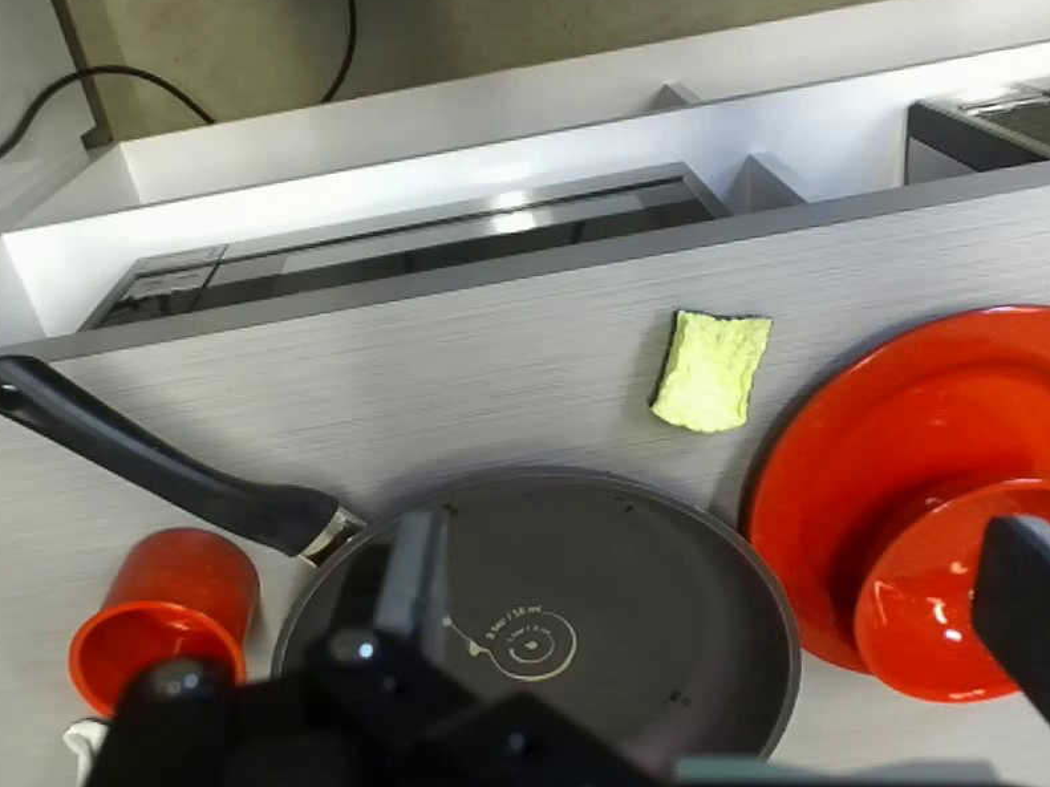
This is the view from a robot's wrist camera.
Does a 10 cm opening suffice to grasp the yellow-green sponge located at (712, 372) across its width?
[A] No [B] Yes
[B] Yes
Find the distance between the yellow-green sponge located at (712, 372) and the camera.
[A] 24.9 cm [B] 53.0 cm
[B] 53.0 cm
